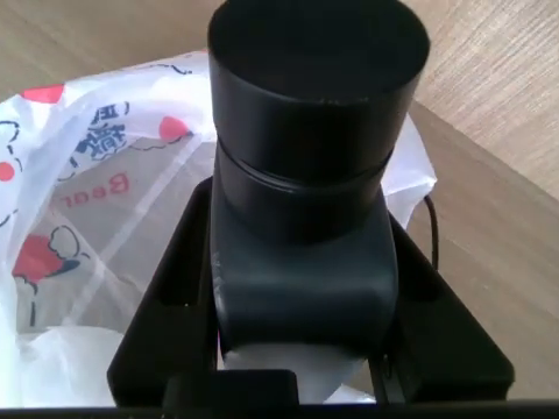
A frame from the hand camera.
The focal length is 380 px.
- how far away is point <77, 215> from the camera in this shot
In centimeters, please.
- 29.2 cm
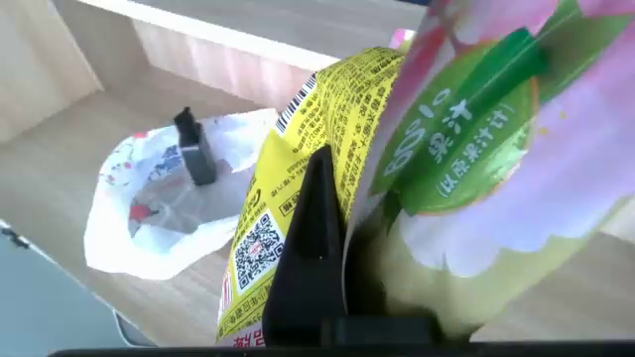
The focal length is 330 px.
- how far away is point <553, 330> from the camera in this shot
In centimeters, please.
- 40.5 cm
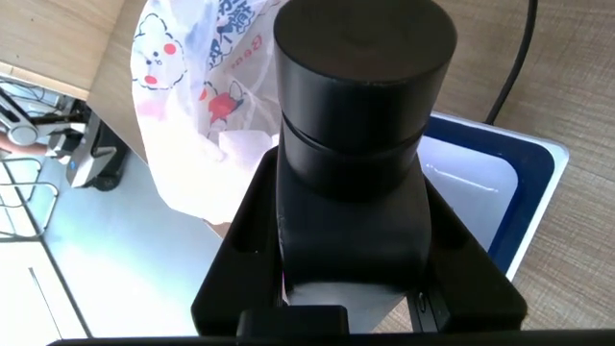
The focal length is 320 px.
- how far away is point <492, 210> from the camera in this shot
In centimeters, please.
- 19.9 cm
